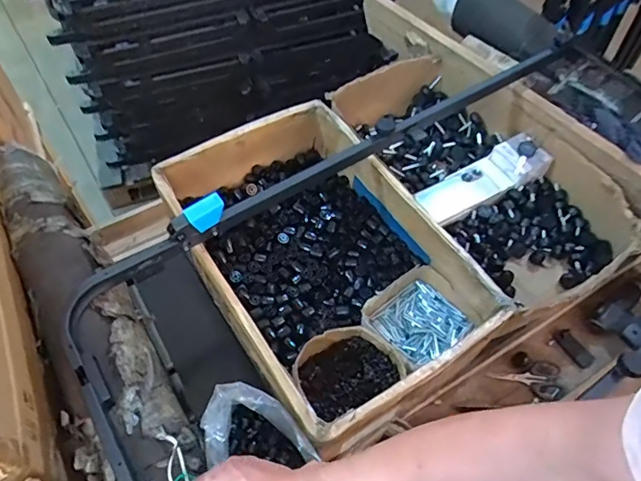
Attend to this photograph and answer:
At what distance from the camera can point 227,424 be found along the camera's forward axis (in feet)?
2.035

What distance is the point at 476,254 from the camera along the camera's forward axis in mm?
924

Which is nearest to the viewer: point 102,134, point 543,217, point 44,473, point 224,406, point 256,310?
point 44,473

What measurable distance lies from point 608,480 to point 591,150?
71.8 cm

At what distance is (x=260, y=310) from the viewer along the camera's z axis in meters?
0.836

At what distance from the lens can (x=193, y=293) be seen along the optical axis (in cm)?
98.4

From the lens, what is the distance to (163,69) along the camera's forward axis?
5.142 feet

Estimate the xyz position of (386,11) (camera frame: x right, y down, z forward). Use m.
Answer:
(0.156, -0.541, 1.175)

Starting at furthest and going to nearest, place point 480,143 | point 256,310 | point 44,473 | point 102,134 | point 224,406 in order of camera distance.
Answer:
1. point 102,134
2. point 480,143
3. point 256,310
4. point 224,406
5. point 44,473

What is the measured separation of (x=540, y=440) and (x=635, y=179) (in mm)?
640

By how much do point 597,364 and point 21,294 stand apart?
0.943 m

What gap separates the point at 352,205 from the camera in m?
0.946

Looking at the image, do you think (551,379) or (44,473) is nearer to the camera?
(44,473)

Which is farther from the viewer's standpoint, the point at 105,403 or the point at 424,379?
the point at 424,379

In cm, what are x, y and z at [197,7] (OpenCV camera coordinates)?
(-36.6, -69.1, 146.3)

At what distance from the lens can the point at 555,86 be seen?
1.027m

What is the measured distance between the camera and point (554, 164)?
96.4 centimetres

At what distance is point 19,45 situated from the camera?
7.875 feet

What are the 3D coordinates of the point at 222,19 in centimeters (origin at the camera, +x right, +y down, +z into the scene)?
(-29.9, -67.6, 151.0)

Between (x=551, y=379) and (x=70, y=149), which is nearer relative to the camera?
(x=551, y=379)

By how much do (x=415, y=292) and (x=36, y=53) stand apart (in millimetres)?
2332

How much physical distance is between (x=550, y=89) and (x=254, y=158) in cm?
63.2

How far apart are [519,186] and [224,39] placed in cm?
104.8
